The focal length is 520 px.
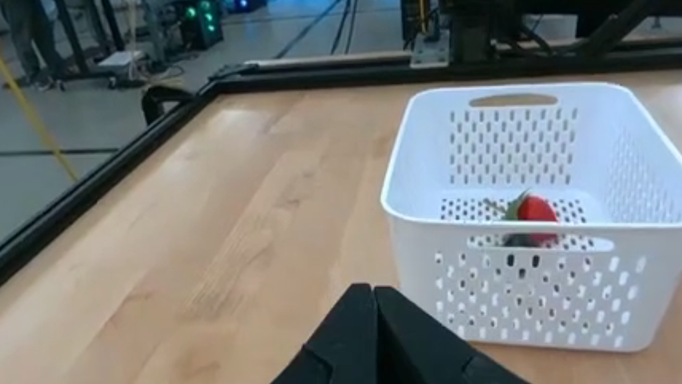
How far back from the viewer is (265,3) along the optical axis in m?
4.545

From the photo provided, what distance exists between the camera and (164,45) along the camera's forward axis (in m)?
3.890

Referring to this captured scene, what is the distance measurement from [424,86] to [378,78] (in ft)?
0.214

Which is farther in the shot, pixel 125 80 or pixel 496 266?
pixel 125 80

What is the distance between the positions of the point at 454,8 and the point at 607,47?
18.8 cm

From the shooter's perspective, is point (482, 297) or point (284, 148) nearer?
point (482, 297)

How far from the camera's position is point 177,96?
674 millimetres

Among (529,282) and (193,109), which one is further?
(193,109)

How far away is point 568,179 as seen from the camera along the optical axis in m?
0.390

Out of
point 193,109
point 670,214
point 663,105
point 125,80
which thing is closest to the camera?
point 670,214

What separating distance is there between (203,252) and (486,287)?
8.78 inches

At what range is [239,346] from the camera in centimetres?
29.3

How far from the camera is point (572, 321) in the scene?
24.7cm

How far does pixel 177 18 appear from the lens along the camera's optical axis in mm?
3900

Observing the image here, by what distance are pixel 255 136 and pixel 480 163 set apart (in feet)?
0.893

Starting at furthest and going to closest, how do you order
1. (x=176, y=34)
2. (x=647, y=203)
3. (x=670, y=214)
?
(x=176, y=34), (x=647, y=203), (x=670, y=214)

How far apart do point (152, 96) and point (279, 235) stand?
15.06 inches

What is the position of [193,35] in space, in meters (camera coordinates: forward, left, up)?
(3.953, 1.121, 1.178)

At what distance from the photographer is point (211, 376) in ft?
0.898

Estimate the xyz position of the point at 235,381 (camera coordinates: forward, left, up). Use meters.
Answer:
(0.269, 0.057, -0.102)

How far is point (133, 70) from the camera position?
361.1cm

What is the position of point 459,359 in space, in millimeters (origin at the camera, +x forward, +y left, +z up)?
(72, -17, -24)

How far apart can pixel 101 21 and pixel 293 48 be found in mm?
1507
